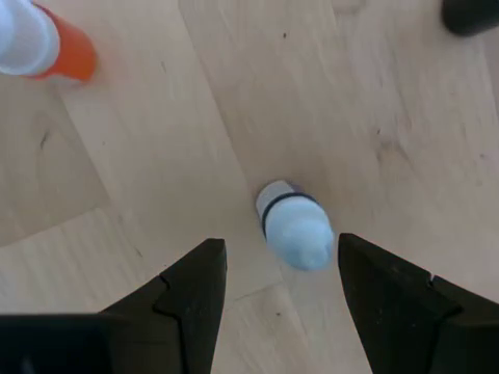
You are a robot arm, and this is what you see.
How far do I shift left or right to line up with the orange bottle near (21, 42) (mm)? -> 60 millimeters to the left
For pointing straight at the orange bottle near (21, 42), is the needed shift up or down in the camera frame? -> up
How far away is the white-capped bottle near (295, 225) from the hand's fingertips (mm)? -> 28 millimeters
